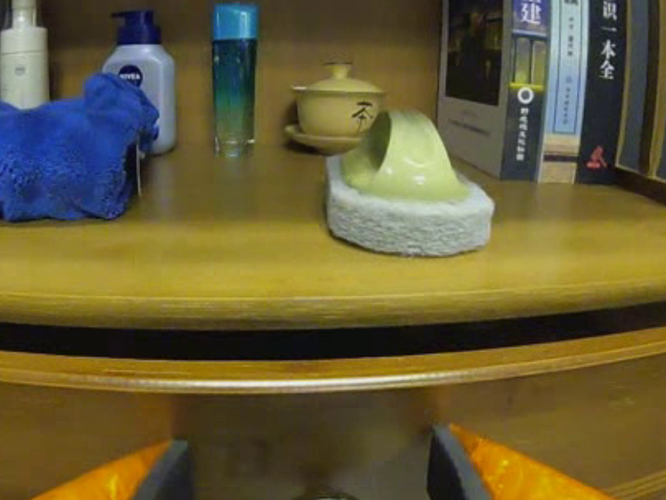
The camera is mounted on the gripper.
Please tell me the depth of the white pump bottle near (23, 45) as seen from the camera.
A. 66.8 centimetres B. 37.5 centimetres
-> B
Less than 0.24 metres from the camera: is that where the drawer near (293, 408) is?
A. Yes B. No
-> A
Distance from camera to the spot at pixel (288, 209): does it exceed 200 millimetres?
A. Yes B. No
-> A
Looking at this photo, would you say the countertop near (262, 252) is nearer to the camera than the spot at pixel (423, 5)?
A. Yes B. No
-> A
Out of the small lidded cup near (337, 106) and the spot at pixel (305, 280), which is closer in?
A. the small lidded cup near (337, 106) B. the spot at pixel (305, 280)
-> B
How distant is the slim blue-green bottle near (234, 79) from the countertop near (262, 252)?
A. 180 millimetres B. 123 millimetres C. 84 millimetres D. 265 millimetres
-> D
